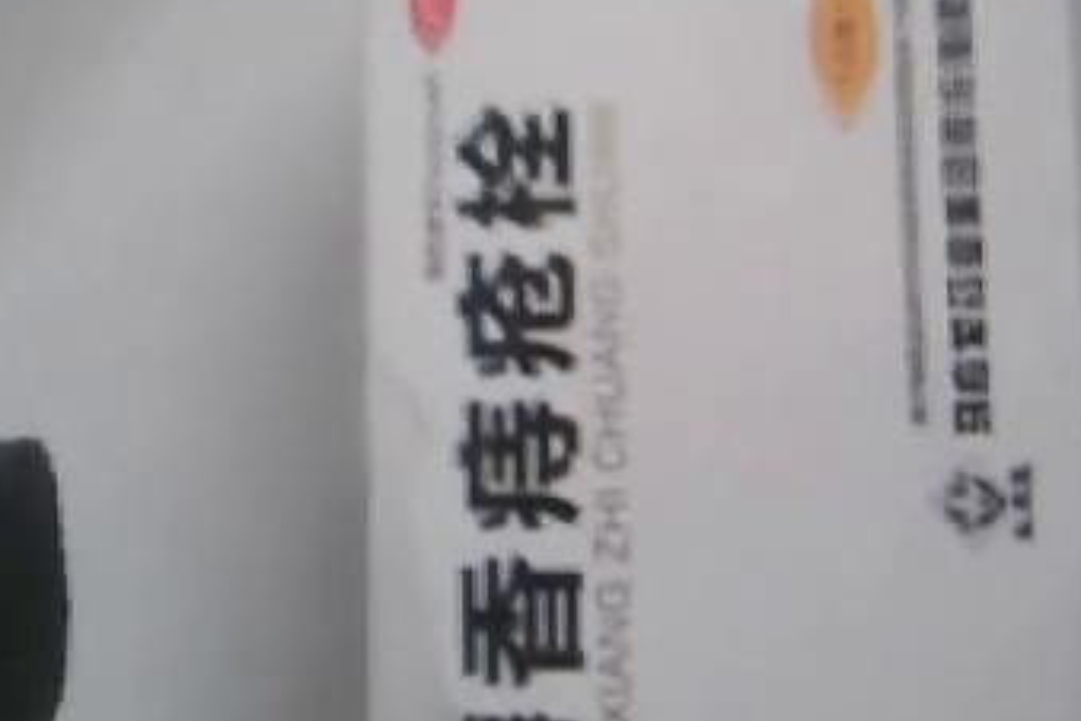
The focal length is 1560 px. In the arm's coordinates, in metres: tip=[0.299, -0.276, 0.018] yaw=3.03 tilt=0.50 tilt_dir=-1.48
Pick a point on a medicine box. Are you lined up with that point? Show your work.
Medicine box: at (738, 378)
Where the gripper would land: (704, 564)
Gap right in the image ≈ 0.002 m
Gap up in the image ≈ 0.014 m
Image right, in the arm's axes = (cos(yaw), sin(yaw)) = (cos(3.03), sin(3.03)) = (-0.994, 0.111)
Image up, in the arm's axes = (-sin(yaw), cos(yaw)) = (-0.111, -0.994)
Move = gap right * image right + gap up * image up = 0.002 * (-0.994, 0.111) + 0.014 * (-0.111, -0.994) = (-0.004, -0.014) m
New position = tip + move = (0.299, -0.276) + (-0.004, -0.014) = (0.295, -0.290) m
Length of the move = sqrt((-0.004)^2 + (-0.014)^2) = 0.015 m
Lined up (within 0.02 m)? 0.015 < 0.02, so yes
